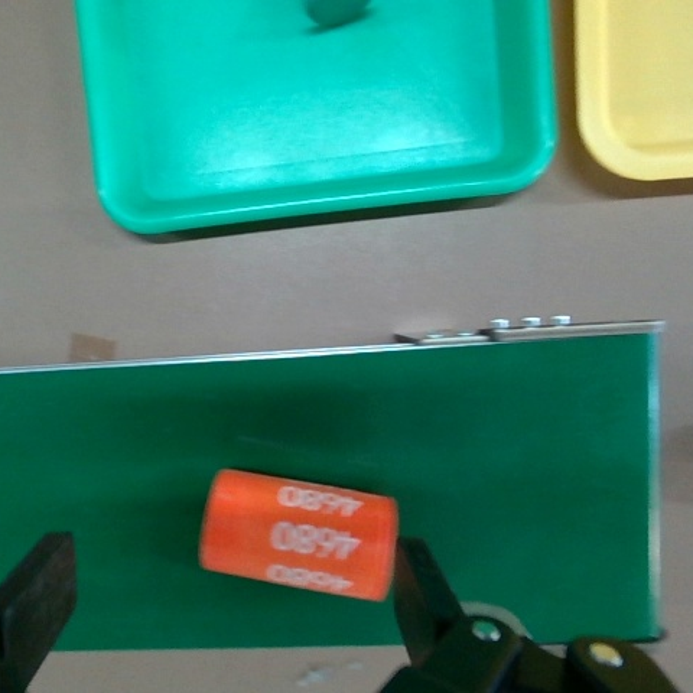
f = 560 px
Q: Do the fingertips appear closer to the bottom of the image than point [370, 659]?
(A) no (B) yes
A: A
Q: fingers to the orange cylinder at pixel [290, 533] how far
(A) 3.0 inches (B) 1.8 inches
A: A
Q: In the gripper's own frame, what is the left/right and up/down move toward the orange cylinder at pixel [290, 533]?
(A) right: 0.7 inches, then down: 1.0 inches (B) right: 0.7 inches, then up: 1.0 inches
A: A
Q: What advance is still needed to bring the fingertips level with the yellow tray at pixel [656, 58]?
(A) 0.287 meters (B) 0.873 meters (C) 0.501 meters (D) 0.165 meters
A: D
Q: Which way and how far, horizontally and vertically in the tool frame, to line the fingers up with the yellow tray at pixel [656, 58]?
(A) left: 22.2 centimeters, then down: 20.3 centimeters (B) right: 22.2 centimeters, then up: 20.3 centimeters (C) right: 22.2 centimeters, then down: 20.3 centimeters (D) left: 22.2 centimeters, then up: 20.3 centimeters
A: B
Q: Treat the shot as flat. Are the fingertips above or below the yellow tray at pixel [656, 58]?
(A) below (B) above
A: A
